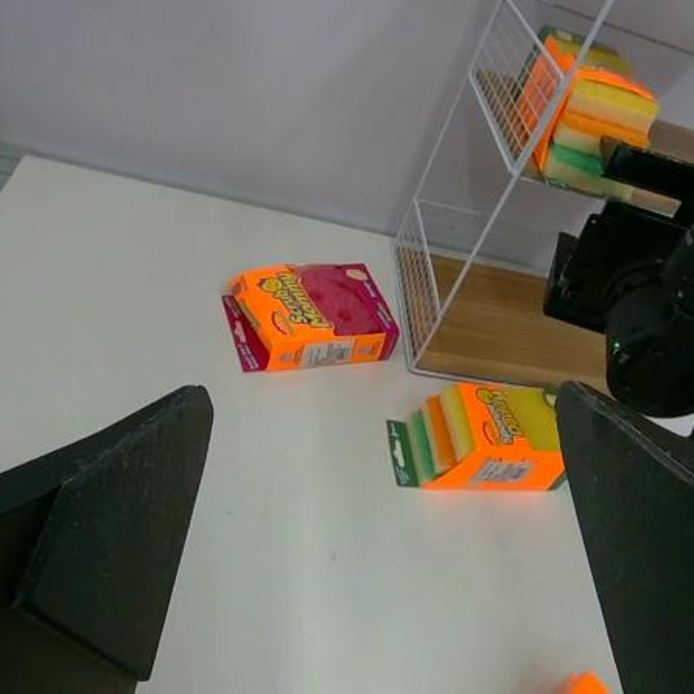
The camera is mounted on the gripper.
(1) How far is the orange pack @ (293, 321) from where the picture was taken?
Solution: Close to 0.563 metres.
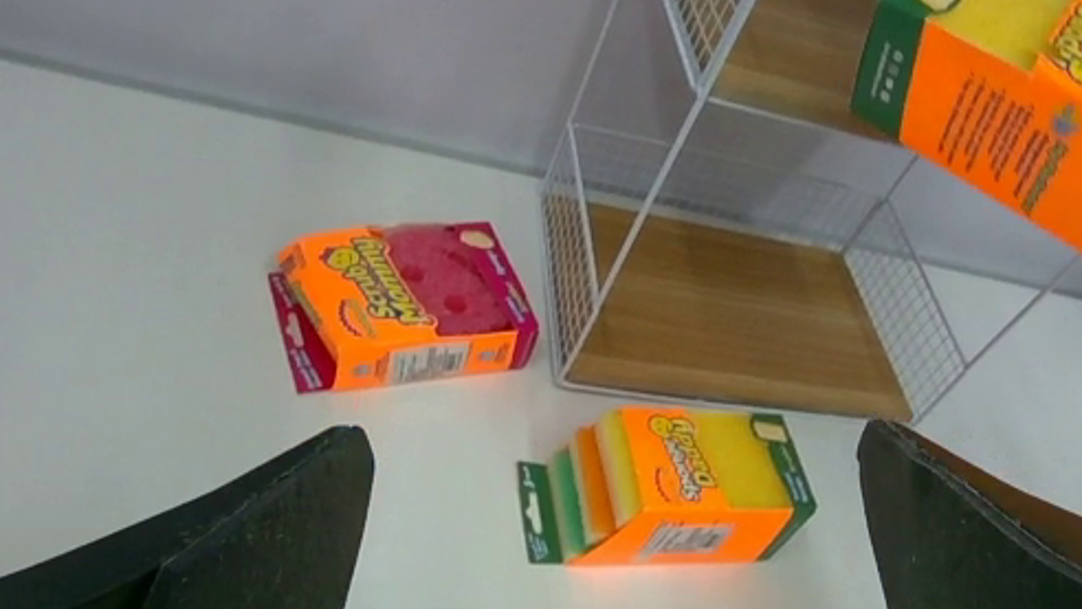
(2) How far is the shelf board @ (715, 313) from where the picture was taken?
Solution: Close to 0.679 metres.
